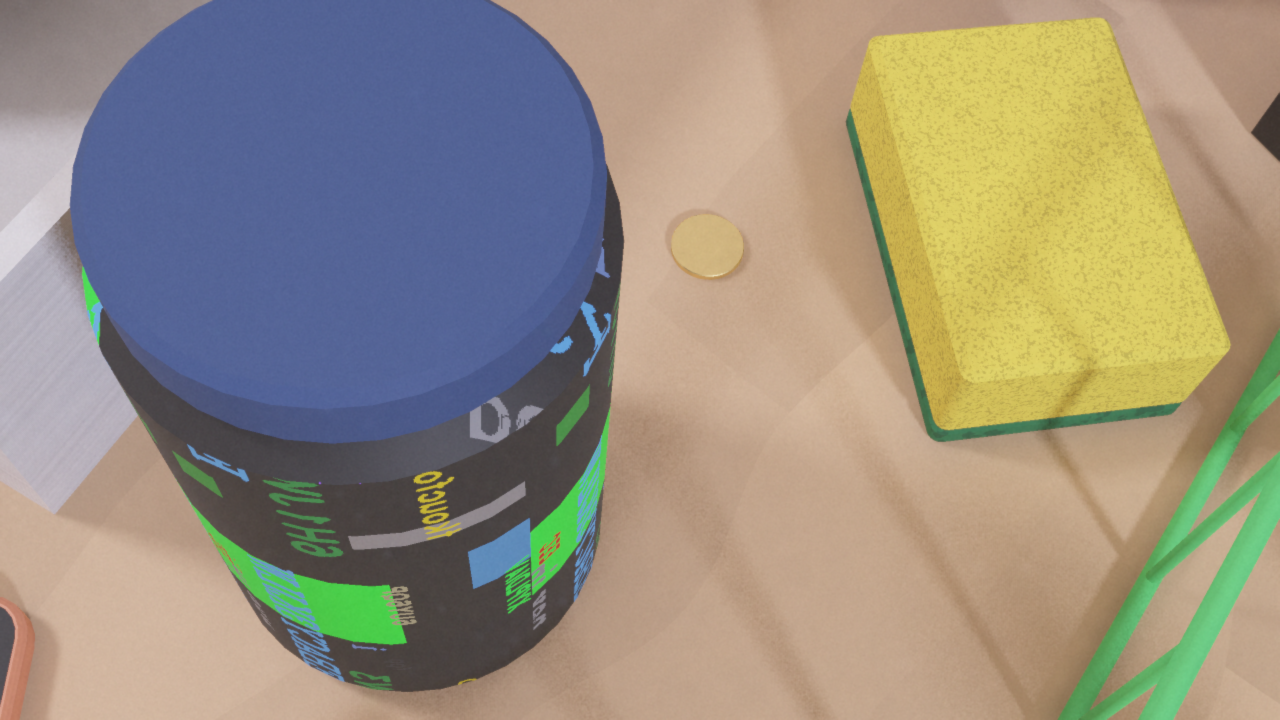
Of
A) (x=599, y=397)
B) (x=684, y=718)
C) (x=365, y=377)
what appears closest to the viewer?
(x=365, y=377)

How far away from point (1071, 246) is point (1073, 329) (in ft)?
0.07

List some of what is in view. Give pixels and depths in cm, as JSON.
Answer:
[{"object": "jar", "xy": [365, 317], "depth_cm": 19.5}, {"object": "sponge", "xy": [1028, 230], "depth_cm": 33.3}]

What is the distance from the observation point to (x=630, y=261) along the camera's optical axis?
36.3cm

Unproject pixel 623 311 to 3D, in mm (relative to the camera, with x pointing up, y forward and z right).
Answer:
(12, 357, -4)

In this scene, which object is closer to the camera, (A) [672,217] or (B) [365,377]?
(B) [365,377]

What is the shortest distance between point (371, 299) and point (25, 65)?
229 mm

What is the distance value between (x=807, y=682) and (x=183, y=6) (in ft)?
0.78

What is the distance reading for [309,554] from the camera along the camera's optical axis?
0.23 meters

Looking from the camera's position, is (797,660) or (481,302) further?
(797,660)

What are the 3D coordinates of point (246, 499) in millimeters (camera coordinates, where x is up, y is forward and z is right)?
(-21, 217, -59)

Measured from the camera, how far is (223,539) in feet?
0.82

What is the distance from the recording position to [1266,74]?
1.319 ft

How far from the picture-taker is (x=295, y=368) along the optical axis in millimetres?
191

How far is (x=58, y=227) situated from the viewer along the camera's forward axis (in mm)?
274

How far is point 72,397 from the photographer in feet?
1.01

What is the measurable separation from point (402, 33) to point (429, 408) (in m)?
0.06

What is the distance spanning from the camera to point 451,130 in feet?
0.69
